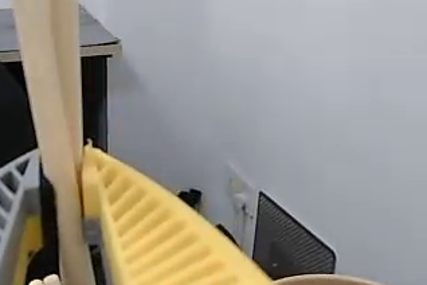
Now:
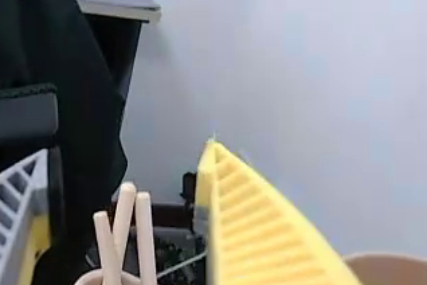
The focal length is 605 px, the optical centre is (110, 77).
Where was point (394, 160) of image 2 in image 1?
[373, 72]
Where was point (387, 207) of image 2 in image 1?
[373, 119]
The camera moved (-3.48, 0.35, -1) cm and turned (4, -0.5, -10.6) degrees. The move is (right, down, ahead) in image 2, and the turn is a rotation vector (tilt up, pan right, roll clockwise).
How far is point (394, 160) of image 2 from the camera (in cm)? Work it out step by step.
Match in image 1: (373, 72)
Lens distortion: small
With the camera's turn undone = (373, 72) rotated by (-4, 0.5, 10.6) degrees = (373, 164)
Shift in x = 373 - 394 = -21 px
Pixels from centre = 373 - 110 = 263 px
Depth = (focal length * move right - pixels from centre * move ahead) / shift = (605 * (-3.48) - 263 * (-1)) / (-21) = (-2105.4 - (-263)) / (-21) = -1842.4 / (-21) = 87.7 cm
